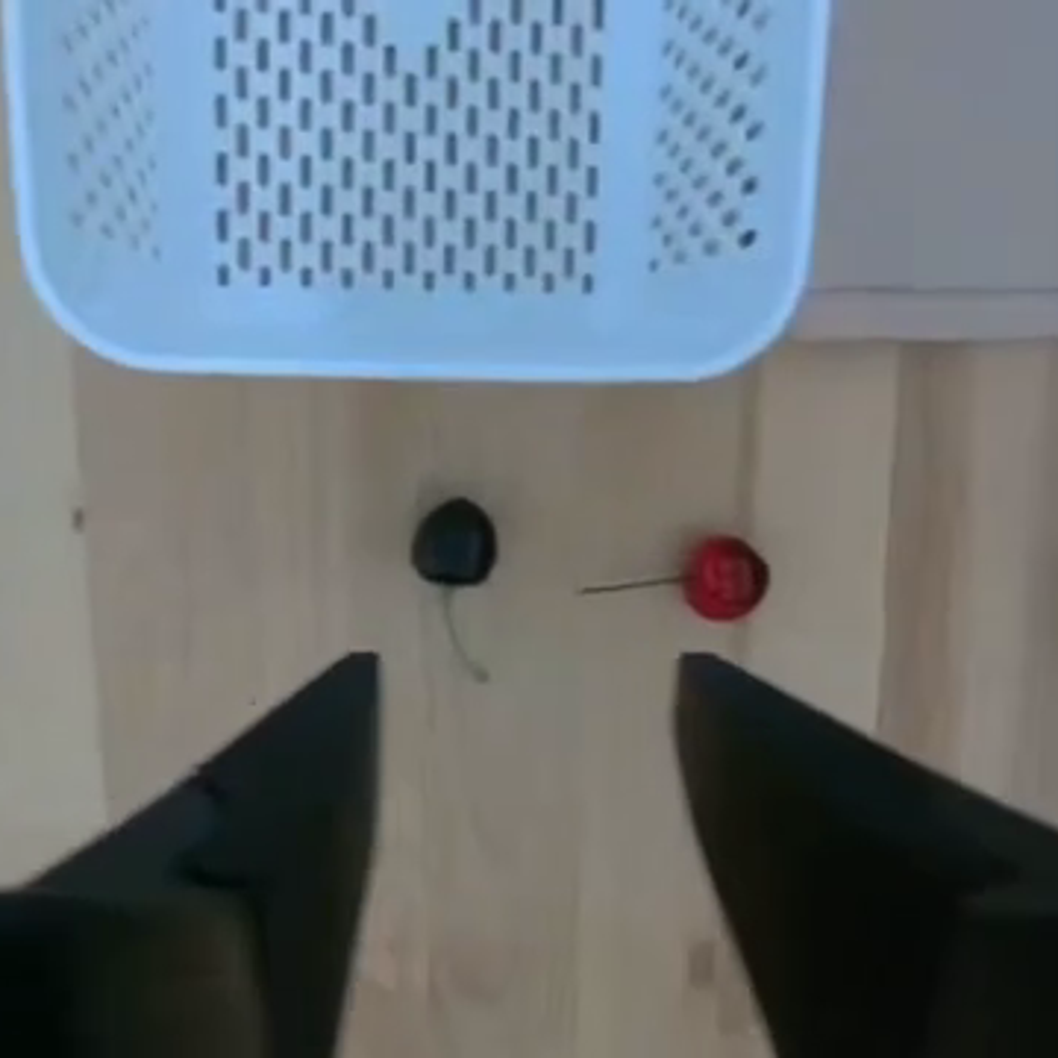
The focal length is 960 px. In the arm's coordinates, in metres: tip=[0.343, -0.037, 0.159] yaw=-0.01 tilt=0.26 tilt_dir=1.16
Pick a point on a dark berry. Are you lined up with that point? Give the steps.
Dark berry: at (456, 542)
Spot straight below the gripper: (434, 551)
Error right in the image ≈ 0.006 m
Error up in the image ≈ 0.002 m
Image right, in the arm's axes = (cos(yaw), sin(yaw)) = (cos(-0.01), sin(-0.01)) = (1.000, -0.010)
Image up, in the arm's axes = (-sin(yaw), cos(yaw)) = (0.010, 1.000)
Move = error right × image right + error up × image up = 0.006 × (1.000, -0.010) + 0.002 × (0.010, 1.000) = (0.006, 0.002) m
Goal = tip + move = (0.343, -0.037) + (0.006, 0.002) = (0.349, -0.035) m
Distance to move = √(0.006² + 0.002²) = 0.006 m
Lined up (within 0.02 m)? 0.006 < 0.02, so yes
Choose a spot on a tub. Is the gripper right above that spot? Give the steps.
Tub: at (418, 177)
Spot straight below the gripper: (434, 551)
Error right in the image ≈ -0.003 m
Error up in the image ≈ 0.097 m
Image right, in the arm's axes = (cos(yaw), sin(yaw)) = (cos(-0.01), sin(-0.01)) = (1.000, -0.010)
Image up, in the arm's axes = (-sin(yaw), cos(yaw)) = (0.010, 1.000)
Move = error right × image right + error up × image up = -0.003 × (1.000, -0.010) + 0.097 × (0.010, 1.000) = (-0.002, 0.097) m
Goal = tip + move = (0.343, -0.037) + (-0.002, 0.097) = (0.341, 0.060) m
Distance to move = √((-0.002)² + 0.097²) = 0.097 m
Lined up (within 0.02 m)? 0.097 ≥ 0.02, so no
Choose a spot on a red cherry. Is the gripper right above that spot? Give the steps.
Red cherry: at (724, 577)
Spot straight below the gripper: (434, 551)
Error right in the image ≈ 0.080 m
Error up in the image ≈ -0.009 m
Image right, in the arm's axes = (cos(yaw), sin(yaw)) = (cos(-0.01), sin(-0.01)) = (1.000, -0.010)
Image up, in the arm's axes = (-sin(yaw), cos(yaw)) = (0.010, 1.000)
Move = error right × image right + error up × image up = 0.080 × (1.000, -0.010) + (-0.009) × (0.010, 1.000) = (0.080, -0.010) m
Goal = tip + move = (0.343, -0.037) + (0.080, -0.010) = (0.423, -0.047) m
Distance to move = √(0.080² + (-0.010)²) = 0.081 m
Lined up (within 0.02 m)? 0.081 ≥ 0.02, so no
